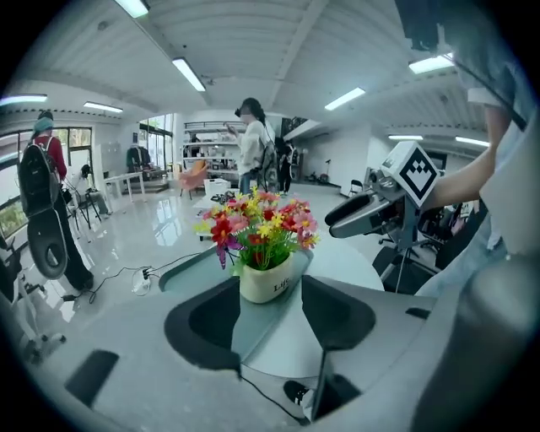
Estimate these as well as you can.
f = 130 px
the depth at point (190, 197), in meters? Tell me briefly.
The camera sees point (190, 197) at a depth of 2.817 m.
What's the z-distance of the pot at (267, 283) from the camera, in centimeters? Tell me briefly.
From the lens, the pot at (267, 283) is about 19.7 cm away.
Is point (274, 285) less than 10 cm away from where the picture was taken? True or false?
False.
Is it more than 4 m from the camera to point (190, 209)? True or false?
False.
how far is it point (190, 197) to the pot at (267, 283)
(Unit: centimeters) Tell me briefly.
The segment joining point (190, 197) and the pot at (267, 283) has a length of 332.0 cm.
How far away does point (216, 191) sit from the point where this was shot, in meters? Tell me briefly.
Measured from the camera, point (216, 191) is 1.511 m away.
